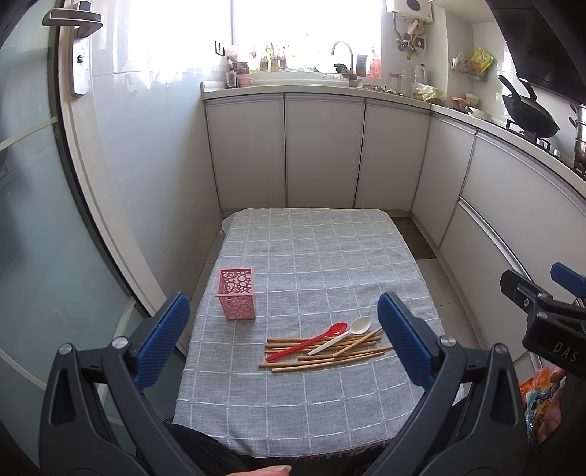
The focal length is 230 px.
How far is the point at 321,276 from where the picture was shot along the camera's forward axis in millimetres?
577

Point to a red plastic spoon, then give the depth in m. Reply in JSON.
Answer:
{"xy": [308, 342], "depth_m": 0.419}

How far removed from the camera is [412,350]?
0.07m

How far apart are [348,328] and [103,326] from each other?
1.585 feet

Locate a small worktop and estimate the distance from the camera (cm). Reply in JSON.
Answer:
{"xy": [314, 256], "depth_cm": 63.8}

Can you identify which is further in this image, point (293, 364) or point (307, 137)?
point (307, 137)

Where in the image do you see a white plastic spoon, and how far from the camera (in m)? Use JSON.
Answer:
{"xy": [340, 335], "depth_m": 0.426}

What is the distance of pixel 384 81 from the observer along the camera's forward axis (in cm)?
122.0

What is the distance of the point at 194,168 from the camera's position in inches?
35.68

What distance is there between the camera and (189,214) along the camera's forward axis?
2.904ft

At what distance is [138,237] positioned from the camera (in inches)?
21.24

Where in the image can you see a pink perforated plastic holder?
(236, 293)

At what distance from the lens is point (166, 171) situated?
2.230 feet

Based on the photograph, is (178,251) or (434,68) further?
(434,68)

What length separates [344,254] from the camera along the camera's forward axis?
0.64 meters

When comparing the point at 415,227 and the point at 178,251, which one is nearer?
the point at 178,251

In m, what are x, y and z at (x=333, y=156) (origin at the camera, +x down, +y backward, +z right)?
(-0.395, -1.110, 0.265)

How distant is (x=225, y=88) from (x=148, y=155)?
35.77 inches

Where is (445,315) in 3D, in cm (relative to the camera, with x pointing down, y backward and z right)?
(36.7, -75.1, 71.5)

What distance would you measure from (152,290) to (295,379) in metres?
0.35

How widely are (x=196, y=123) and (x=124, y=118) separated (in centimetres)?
50.4
